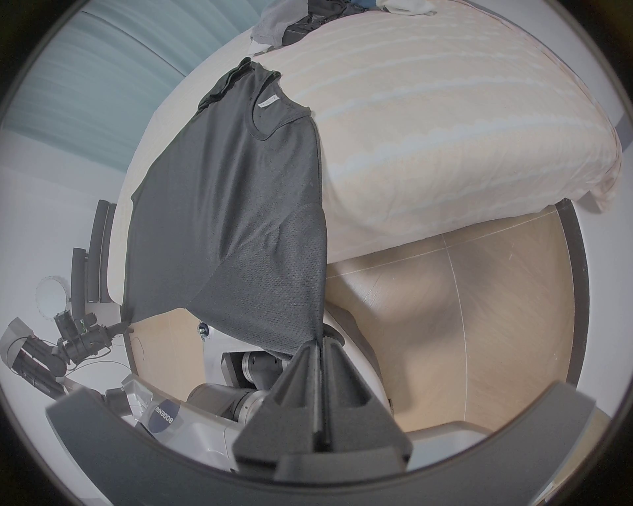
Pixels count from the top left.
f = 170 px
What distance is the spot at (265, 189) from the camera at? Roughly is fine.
Around 18 centimeters.
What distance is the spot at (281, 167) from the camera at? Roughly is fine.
Around 17 centimeters.
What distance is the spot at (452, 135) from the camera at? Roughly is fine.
Around 12 centimeters.
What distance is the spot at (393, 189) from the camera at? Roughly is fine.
Around 15 centimeters.
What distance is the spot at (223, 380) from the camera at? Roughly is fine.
Around 39 centimeters.
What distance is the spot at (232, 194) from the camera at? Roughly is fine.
Around 19 centimeters.
